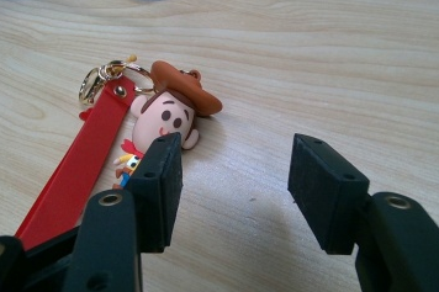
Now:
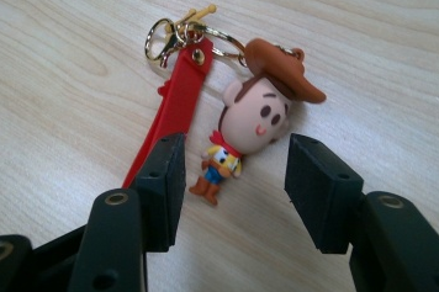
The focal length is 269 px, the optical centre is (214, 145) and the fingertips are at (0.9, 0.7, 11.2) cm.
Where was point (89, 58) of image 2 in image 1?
[30, 107]
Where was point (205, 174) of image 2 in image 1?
[120, 181]
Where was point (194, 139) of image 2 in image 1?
[113, 158]
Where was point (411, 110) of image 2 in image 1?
[306, 114]
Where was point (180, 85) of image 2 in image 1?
[102, 112]
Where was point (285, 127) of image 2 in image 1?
[195, 137]
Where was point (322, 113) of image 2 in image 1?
[232, 126]
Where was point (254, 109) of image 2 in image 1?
[156, 115]
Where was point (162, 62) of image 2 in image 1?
[89, 99]
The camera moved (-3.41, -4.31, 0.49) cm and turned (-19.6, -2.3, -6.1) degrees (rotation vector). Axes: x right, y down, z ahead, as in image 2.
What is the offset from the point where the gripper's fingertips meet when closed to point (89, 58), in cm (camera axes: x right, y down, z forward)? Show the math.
Same point in image 1: (30, 107)
Lens distortion: small
With the camera's turn undone = (30, 107) rotated by (19.6, 2.3, 6.1) degrees = (34, -15)
Disparity in y = -15 - 58 = -73 px
Pixels from centre = -15 - 145 = -160 px
Depth = (focal length * move down - pixels from centre * move ahead) / disparity = (269 * (-4.31) - (-160) * 0.49) / (-73) = (-1159.39 - (-78.4)) / (-73) = -1080.99 / (-73) = 14.8 cm
Right of the camera = (x - centre x) * depth / focal length = (89 - 214) * 14.8 / 269 = -6.9 cm
Down from the camera = (y - centre y) * depth / focal length = (58 - 145) * 14.8 / 269 = -4.8 cm
Offset = (right, down, depth) - fingertips = (-6.9, -4.8, 14.8) - (0.9, 0.7, 11.2) = (-7.8, -5.5, 3.6) cm
Between the fingers? no
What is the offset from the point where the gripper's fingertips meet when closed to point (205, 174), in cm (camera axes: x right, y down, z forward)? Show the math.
Same point in image 1: (120, 181)
Lens distortion: small
With the camera's turn undone = (120, 181) rotated by (19.6, 2.3, 6.1) degrees = (132, 78)
Disparity in y = 78 - 174 = -96 px
Pixels from centre = 78 - 145 = -67 px
Depth = (focal length * move down - pixels from centre * move ahead) / disparity = (269 * (-4.31) - (-67) * 0.49) / (-96) = (-1159.39 - (-32.83)) / (-96) = -1126.56 / (-96) = 11.7 cm
Right of the camera = (x - centre x) * depth / focal length = (205 - 214) * 11.7 / 269 = -0.4 cm
Down from the camera = (y - centre y) * depth / focal length = (174 - 145) * 11.7 / 269 = 1.3 cm
Offset = (right, down, depth) - fingertips = (-0.4, 1.3, 11.7) - (0.9, 0.7, 11.2) = (-1.3, 0.6, 0.5) cm
Between the fingers? yes
